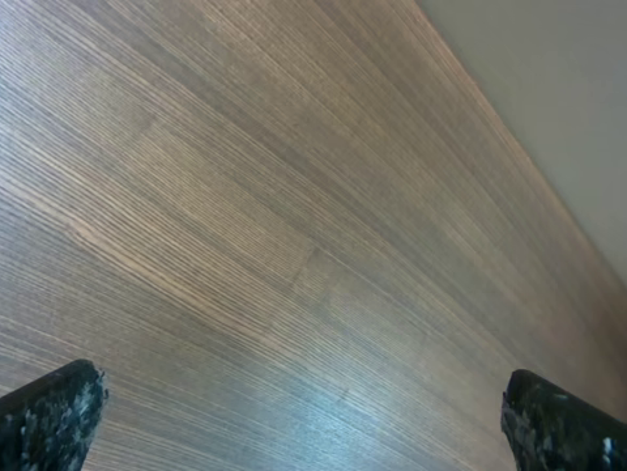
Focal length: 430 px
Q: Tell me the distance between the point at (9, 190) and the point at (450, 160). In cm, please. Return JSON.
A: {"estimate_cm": 40.4}
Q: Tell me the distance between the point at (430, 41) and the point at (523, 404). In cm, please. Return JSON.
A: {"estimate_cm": 44.8}
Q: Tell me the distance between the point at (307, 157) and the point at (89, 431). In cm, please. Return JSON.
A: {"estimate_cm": 30.1}
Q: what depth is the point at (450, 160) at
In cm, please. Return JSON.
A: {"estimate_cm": 47.1}
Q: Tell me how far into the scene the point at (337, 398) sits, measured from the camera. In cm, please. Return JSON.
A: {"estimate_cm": 38.1}
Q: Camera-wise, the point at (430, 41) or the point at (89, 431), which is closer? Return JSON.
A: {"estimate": "point at (89, 431)"}
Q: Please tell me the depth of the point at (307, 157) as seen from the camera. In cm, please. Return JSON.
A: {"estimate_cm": 36.7}
